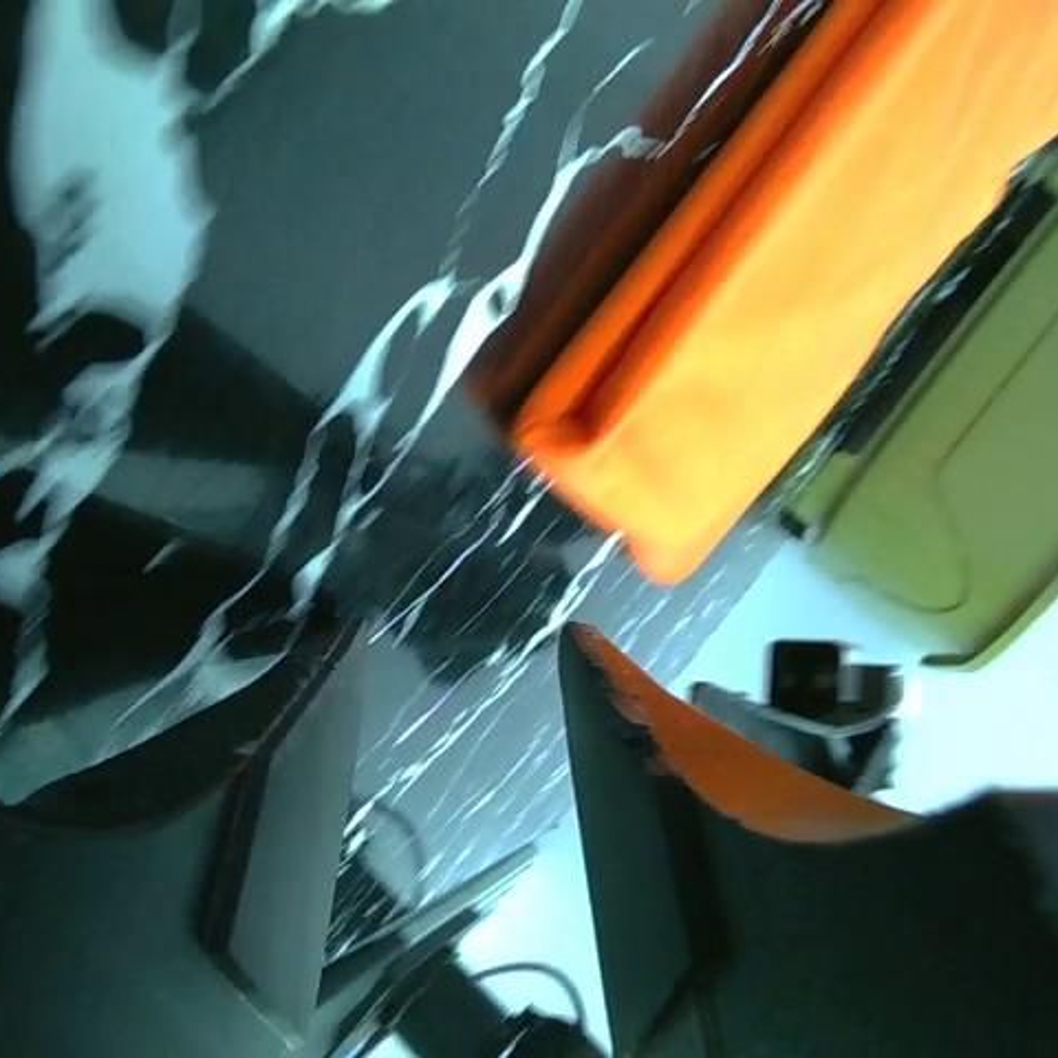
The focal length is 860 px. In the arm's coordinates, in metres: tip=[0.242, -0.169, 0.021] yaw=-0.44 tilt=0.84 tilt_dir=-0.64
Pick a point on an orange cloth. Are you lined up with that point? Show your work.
Orange cloth: at (887, 142)
Going straight down, the gripper lands at: (387, 591)
Gap right in the picture ≈ 0.121 m
Gap up in the picture ≈ 0.039 m
Picture right, in the arm's axes = (cos(yaw), sin(yaw)) = (cos(-0.44), sin(-0.44)) = (0.905, -0.426)
Picture up, in the arm's axes = (-sin(yaw), cos(yaw)) = (0.426, 0.905)
Move = gap right × picture right + gap up × picture up = 0.121 × (0.905, -0.426) + 0.039 × (0.426, 0.905) = (0.126, -0.016) m
Target = tip + move = (0.242, -0.169) + (0.126, -0.016) = (0.368, -0.185) m
Length of the move = √(0.126² + (-0.016)²) = 0.127 m
Lined up (within 0.02 m)? 0.127 ≥ 0.02, so no
